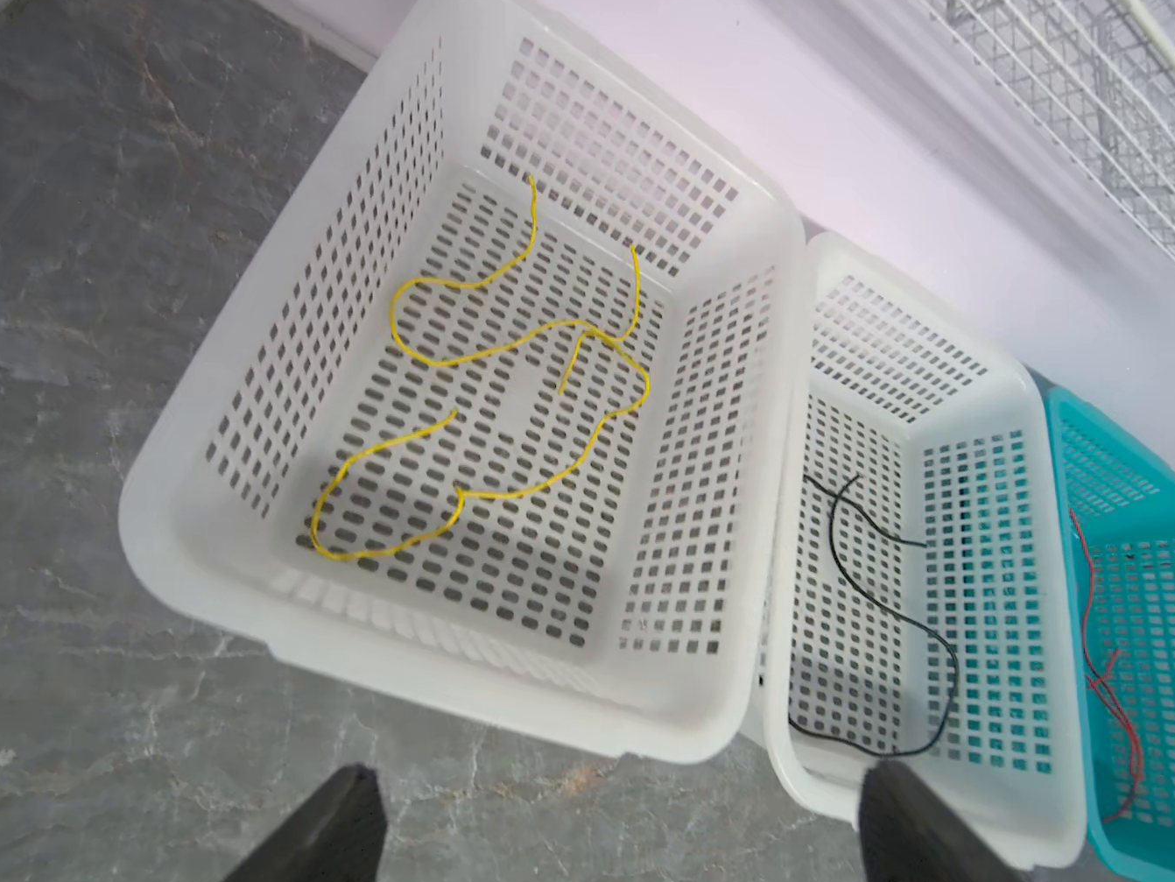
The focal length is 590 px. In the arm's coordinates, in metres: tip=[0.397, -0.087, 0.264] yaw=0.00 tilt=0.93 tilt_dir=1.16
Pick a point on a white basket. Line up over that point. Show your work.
White basket: pixel (567, 624)
Going straight down, the gripper lands at: (372, 741)
Error right in the picture ~ 0.102 m
Error up in the picture ~ 0.058 m
Picture right, in the arm's axes = (cos(yaw), sin(yaw)) = (cos(0.00), sin(0.00)) = (1.000, 0.000)
Picture up, in the arm's axes = (-sin(yaw), cos(yaw)) = (0.000, 1.000)
Move = error right * picture right + error up * picture up = 0.102 * (1.000, 0.000) + 0.058 * (0.000, 1.000) = (0.102, 0.058) m
New position = tip + move = (0.397, -0.087) + (0.102, 0.058) = (0.499, -0.029) m
Length of the move = sqrt(0.102**2 + 0.058**2) = 0.117 m
Lined up already (within 0.02 m)? 0.117 >= 0.02, so no
